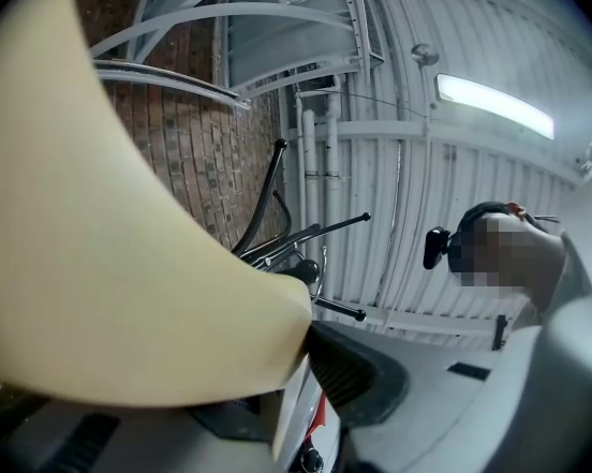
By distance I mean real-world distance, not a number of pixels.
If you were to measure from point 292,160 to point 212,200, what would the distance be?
2.968 ft

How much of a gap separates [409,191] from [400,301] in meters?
1.240

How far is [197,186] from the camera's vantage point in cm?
61.9

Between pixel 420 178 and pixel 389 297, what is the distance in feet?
4.271

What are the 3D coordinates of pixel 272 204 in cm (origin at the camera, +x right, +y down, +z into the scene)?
(-17.4, -24.5, 120.9)

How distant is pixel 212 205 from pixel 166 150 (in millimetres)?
312

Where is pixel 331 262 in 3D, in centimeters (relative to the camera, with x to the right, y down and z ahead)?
(31.9, 22.8, 141.0)

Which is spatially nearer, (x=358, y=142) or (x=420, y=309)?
(x=358, y=142)

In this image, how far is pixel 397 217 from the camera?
140.4 cm

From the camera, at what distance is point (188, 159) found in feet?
1.816

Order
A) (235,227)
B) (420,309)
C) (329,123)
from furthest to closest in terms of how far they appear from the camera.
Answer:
(420,309) → (329,123) → (235,227)

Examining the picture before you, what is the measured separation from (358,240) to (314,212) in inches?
25.76

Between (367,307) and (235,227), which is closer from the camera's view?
(235,227)

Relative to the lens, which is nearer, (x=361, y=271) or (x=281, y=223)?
(x=281, y=223)

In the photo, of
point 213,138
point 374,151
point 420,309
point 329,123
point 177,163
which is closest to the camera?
point 177,163

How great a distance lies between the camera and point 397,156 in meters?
1.240

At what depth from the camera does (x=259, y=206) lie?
241 millimetres

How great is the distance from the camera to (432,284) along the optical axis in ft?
4.678

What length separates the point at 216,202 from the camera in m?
0.722

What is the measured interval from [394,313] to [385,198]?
4.346ft

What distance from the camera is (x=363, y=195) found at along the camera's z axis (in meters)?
1.476

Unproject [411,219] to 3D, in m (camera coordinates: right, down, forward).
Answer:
(1.076, -0.165, 1.344)

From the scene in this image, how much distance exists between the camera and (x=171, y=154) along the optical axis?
1.583 feet
